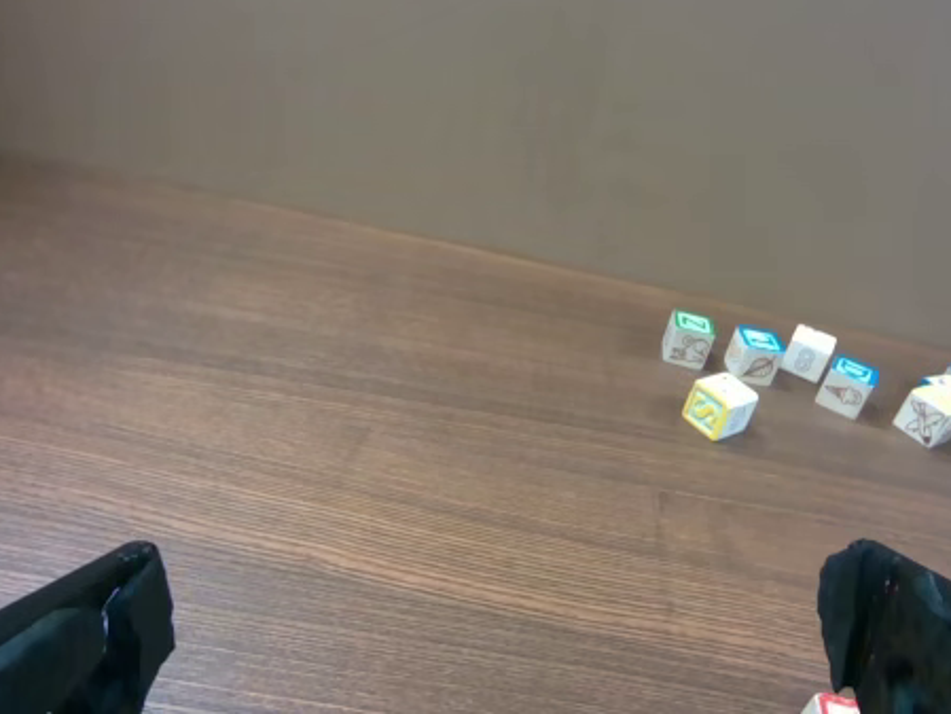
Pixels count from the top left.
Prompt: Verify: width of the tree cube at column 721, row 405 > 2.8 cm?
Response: yes

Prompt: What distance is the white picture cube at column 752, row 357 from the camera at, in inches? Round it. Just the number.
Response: 20

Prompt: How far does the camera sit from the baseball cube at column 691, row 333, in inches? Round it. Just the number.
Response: 20

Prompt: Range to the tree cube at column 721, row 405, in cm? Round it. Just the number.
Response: 43

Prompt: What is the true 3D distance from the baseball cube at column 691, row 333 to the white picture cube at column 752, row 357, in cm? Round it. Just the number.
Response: 5

